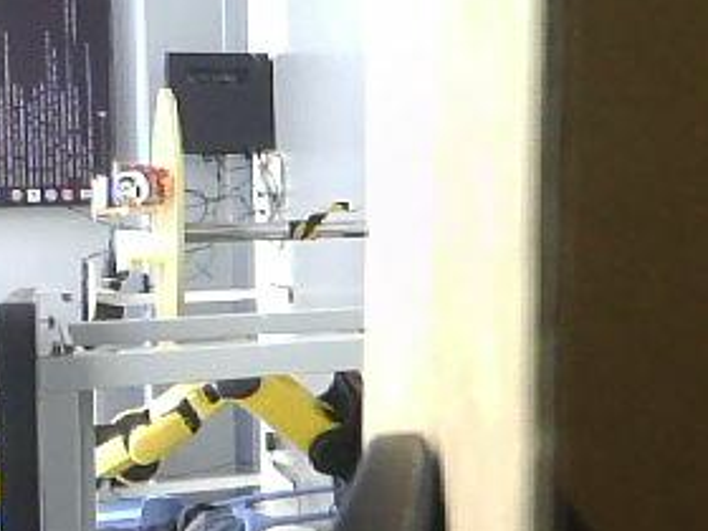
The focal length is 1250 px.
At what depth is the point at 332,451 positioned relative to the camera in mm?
3529

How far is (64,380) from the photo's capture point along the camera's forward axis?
5.356ft

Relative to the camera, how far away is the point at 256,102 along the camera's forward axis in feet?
16.18

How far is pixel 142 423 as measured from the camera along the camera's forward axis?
3550 mm

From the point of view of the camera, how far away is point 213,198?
4.98 metres

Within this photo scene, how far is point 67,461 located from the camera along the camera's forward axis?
158.1 centimetres

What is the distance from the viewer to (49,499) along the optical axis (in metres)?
1.57

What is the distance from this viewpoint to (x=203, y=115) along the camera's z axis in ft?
16.12

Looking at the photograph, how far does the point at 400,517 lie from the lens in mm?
100
